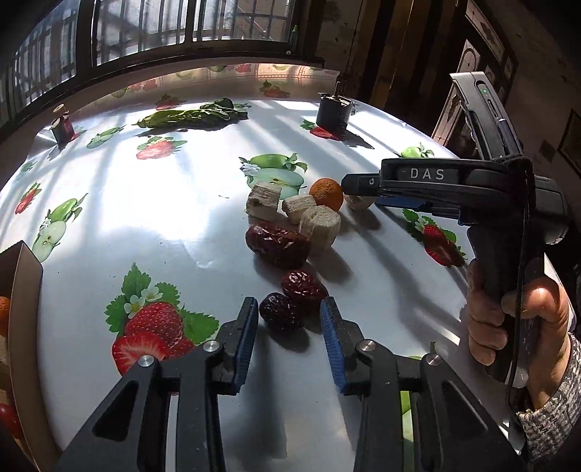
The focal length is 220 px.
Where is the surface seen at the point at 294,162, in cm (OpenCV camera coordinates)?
(0.6, -9.7, 25.4)

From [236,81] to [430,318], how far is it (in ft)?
1.992

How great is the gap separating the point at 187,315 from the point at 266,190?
104mm

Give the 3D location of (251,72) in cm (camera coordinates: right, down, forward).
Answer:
(-9.8, -44.2, 44.4)

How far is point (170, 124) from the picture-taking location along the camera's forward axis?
0.297 metres

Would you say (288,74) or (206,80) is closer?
(206,80)

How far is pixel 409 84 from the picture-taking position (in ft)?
3.061

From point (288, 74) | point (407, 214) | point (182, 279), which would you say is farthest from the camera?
point (288, 74)

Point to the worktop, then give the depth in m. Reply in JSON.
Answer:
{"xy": [182, 225], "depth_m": 0.167}

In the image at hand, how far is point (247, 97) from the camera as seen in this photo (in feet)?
1.456

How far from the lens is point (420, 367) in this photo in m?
0.060

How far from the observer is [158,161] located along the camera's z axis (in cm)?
22.5

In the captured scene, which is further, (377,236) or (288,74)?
(288,74)

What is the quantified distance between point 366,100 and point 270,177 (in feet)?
4.341

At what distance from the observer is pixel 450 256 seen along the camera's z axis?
189 millimetres

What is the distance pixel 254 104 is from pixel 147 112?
243mm

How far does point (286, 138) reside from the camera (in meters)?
0.299

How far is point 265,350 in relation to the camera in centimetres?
11.8
